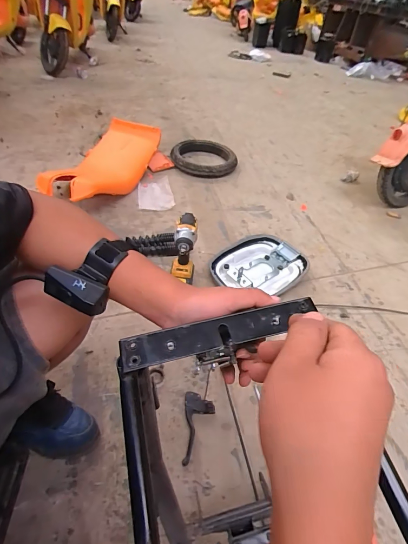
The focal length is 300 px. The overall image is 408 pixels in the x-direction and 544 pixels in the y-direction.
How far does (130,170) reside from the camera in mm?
1526

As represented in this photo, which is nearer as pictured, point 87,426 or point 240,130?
point 87,426

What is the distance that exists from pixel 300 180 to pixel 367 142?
963mm

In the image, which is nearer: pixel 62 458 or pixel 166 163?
pixel 62 458

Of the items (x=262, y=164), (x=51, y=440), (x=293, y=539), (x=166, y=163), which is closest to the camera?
(x=293, y=539)

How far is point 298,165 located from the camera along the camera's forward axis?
5.961ft

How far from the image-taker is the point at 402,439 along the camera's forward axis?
754 millimetres

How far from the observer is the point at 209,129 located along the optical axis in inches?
79.38

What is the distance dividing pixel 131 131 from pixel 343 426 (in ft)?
5.285

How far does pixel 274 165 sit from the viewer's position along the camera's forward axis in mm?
1771

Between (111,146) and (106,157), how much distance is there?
6.0cm

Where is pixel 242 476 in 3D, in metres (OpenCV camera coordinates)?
(0.083, 0.447, 0.664)

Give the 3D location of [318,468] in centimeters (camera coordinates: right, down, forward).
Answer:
(5.5, 9.5, 14.7)

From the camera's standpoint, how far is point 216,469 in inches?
26.52

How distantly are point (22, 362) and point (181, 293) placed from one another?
0.797 ft

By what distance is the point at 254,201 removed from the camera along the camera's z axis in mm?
1480

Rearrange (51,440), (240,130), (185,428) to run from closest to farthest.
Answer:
(51,440) → (185,428) → (240,130)

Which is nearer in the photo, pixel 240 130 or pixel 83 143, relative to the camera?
pixel 83 143

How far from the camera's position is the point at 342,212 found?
1509 millimetres

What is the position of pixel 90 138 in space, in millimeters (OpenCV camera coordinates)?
(-639, -748, 1702)

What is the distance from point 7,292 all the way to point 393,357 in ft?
3.339

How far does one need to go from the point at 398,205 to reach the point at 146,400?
1729 mm

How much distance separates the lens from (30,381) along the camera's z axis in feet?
1.400
